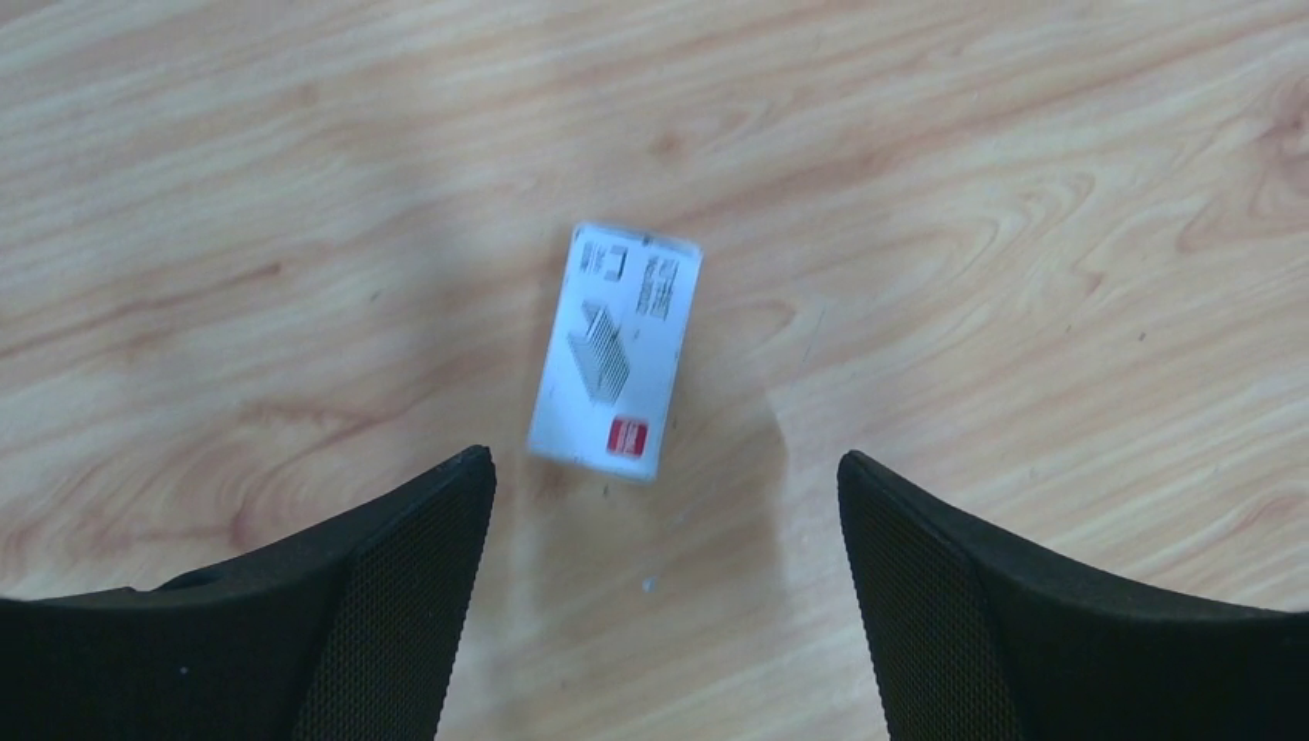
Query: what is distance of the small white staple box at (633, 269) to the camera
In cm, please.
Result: I'd estimate 15.4 cm.
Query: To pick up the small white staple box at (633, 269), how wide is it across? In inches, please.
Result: About 1.2 in.
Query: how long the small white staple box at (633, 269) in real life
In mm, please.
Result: My estimate is 55 mm.
